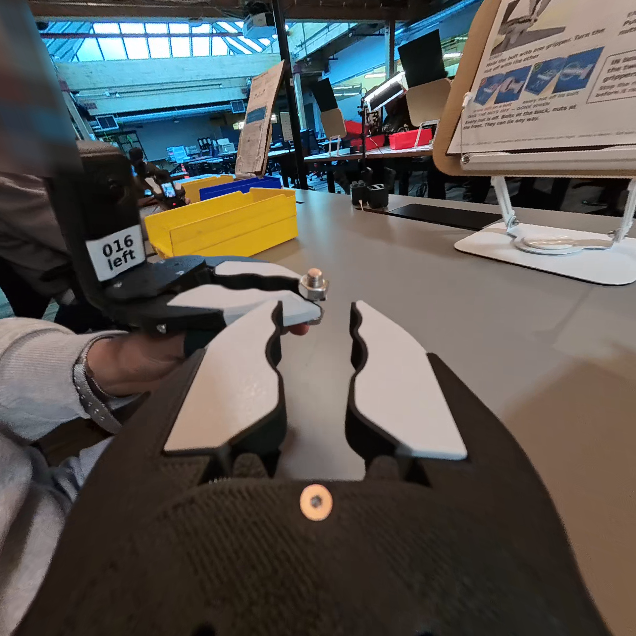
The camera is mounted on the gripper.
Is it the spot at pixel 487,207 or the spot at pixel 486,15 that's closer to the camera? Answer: The spot at pixel 486,15 sits closer.
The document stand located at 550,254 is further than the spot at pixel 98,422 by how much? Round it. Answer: Just about 7 in.
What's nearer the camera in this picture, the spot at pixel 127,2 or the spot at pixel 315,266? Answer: The spot at pixel 315,266, it seems.
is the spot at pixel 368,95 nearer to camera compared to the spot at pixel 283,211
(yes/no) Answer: No.
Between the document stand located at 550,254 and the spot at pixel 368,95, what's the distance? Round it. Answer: The distance is about 86 in.
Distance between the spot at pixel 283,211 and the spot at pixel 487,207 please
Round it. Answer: My estimate is 19 in.
